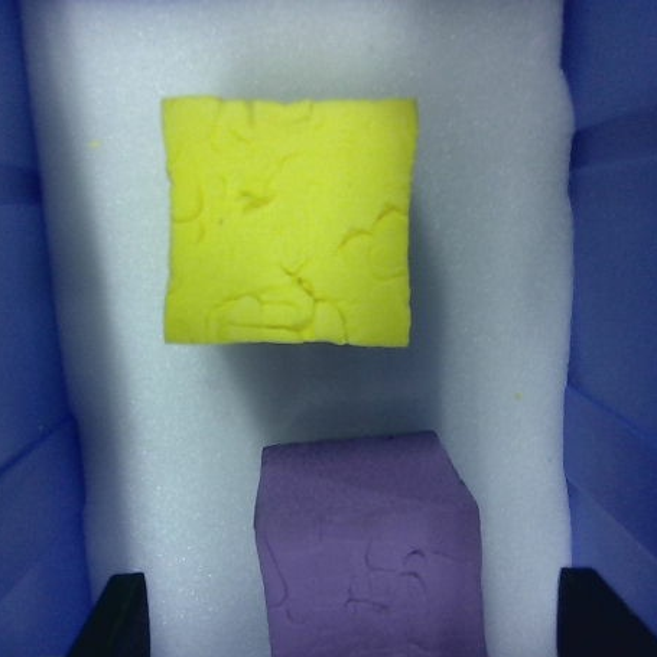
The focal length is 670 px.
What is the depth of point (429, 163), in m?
0.212
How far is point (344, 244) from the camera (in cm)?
15.6
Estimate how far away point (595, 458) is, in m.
0.203
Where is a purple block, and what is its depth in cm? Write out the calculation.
Pixel: (367, 520)
Edges: (263, 574), (479, 560)
Size in pixels = √((479 − 263)² + (574 − 560)²) = 216 px
True size ≈ 5.6 cm
Distance from the camera = focal length × true size ÷ size in pixels = 670 × 5.6 ÷ 216 = 17.4 cm
